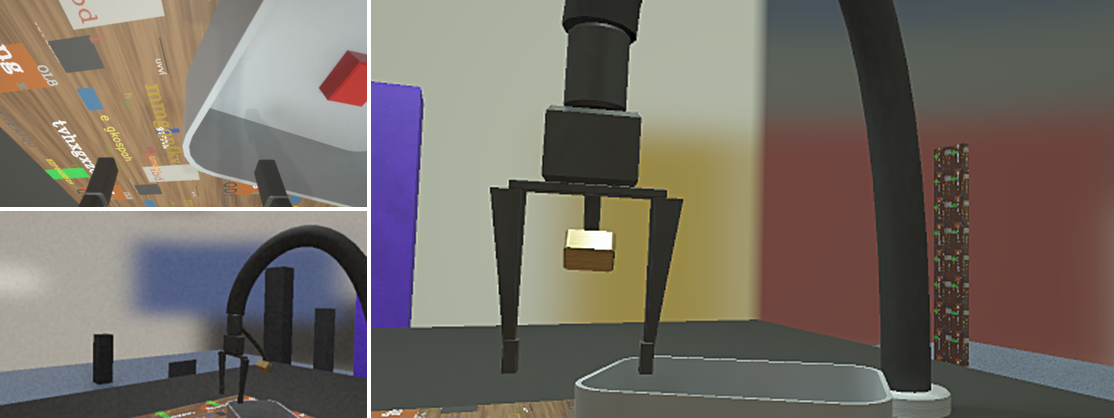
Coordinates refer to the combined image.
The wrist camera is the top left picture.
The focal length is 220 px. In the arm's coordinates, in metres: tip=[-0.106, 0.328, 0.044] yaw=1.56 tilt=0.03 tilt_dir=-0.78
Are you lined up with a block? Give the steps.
Block: pixel (347, 80)
Spot straight below the gripper: (186, 154)
Offset right in the image: about 0.108 m
Offset up in the image: about 0.024 m
Image right, in the arm's axes = (cos(yaw), sin(yaw)) = (cos(1.56), sin(1.56)) = (0.011, 1.000)
Image up, in the arm's axes = (-sin(yaw), cos(yaw)) = (-1.000, 0.011)
Move = offset right * image right + offset up * image up = 0.108 * (0.011, 1.000) + 0.024 * (-1.000, 0.011) = (-0.023, 0.108) m
Goal = tip + move = (-0.106, 0.328) + (-0.023, 0.108) = (-0.129, 0.436) m
Distance to move = sqrt((-0.023)^2 + 0.108^2) = 0.110 m
Lined up (within 0.02 m)? 0.110 >= 0.02, so no
